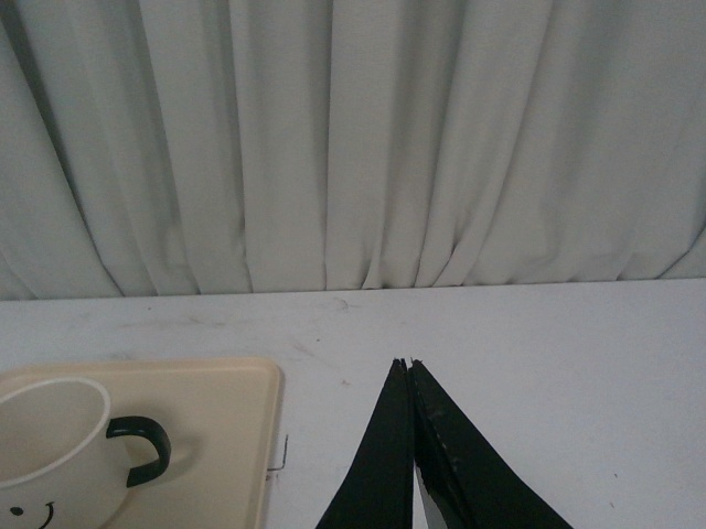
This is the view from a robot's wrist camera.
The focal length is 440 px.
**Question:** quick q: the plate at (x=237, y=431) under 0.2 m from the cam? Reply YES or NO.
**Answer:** NO.

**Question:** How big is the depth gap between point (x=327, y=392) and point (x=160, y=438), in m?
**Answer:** 0.126 m.

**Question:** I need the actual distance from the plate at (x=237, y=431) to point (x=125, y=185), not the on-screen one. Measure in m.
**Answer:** 0.289 m.

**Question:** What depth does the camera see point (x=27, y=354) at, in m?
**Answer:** 0.500 m.

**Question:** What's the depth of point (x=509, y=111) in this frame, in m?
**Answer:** 0.453 m.

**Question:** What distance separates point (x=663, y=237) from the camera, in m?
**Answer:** 0.581 m.

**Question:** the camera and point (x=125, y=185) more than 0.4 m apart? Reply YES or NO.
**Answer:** YES.

